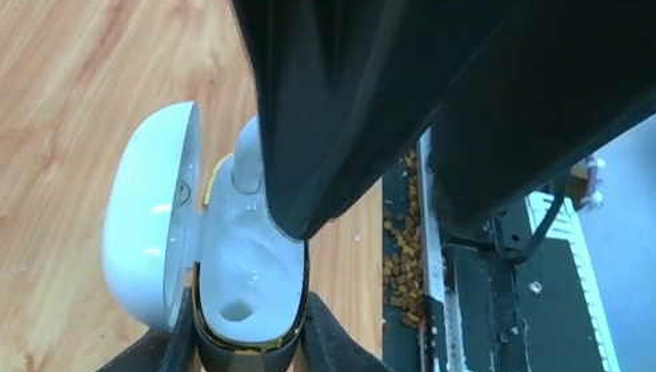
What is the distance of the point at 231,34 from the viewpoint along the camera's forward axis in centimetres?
55.5

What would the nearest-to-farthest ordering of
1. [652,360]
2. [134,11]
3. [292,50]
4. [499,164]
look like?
[292,50] < [499,164] < [652,360] < [134,11]

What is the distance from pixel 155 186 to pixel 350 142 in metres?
0.04

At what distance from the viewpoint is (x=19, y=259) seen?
342 mm

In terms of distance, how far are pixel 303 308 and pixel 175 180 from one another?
0.117ft

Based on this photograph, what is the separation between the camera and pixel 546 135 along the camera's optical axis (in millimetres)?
102

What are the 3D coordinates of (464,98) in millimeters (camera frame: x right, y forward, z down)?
(26, 116, -17)

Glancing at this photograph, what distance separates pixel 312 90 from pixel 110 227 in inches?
1.72

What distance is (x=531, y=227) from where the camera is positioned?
467 mm

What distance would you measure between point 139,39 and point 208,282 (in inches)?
18.06

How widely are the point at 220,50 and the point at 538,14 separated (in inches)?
18.27

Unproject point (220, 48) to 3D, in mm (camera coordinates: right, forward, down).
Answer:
(-100, 536, -126)

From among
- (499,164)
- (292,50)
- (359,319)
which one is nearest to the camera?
(292,50)

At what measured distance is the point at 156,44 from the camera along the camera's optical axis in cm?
51.9

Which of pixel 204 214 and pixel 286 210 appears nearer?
pixel 286 210

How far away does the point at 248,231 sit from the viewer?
0.12 m

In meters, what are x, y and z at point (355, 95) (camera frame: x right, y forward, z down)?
(0.003, 0.075, -0.011)

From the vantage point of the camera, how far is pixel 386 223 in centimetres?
45.6

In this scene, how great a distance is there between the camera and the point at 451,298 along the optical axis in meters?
0.41

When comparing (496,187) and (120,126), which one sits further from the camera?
(120,126)

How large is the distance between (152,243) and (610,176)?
0.52 meters

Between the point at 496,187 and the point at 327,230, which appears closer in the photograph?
the point at 496,187

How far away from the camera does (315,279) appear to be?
0.39m
